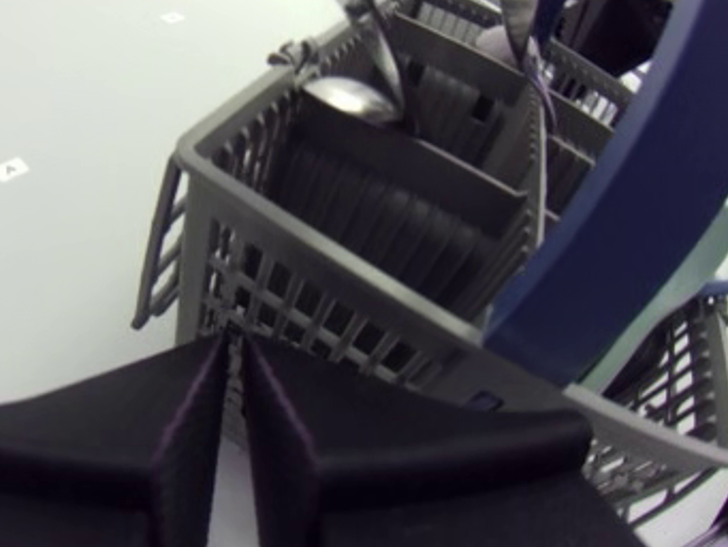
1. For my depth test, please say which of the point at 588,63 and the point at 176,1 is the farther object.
point at 176,1
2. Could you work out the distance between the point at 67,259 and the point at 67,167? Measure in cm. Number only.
6.5
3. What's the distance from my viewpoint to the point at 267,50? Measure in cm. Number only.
36.3
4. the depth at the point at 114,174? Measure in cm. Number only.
22.6
